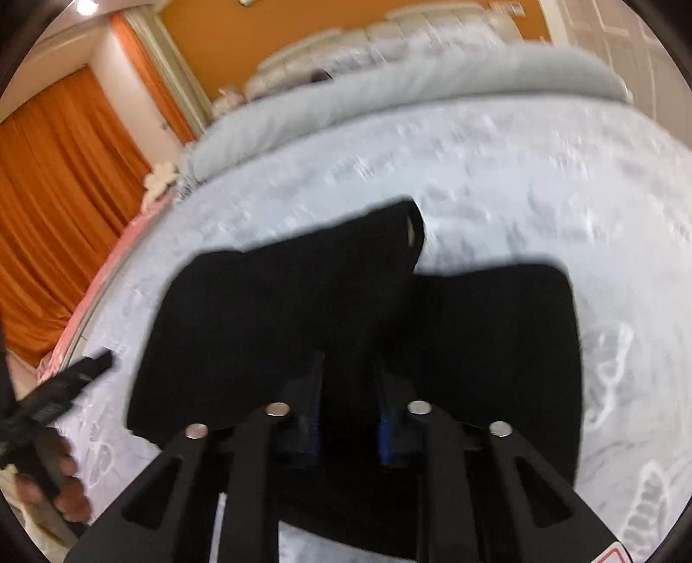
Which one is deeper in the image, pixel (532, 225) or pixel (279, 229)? Pixel (279, 229)
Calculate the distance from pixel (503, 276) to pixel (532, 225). 3.3 inches
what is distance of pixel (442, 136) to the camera 15.0 inches
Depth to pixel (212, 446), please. 2.5 inches
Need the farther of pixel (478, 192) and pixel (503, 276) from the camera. Pixel (478, 192)
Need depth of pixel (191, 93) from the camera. 58.3 inches
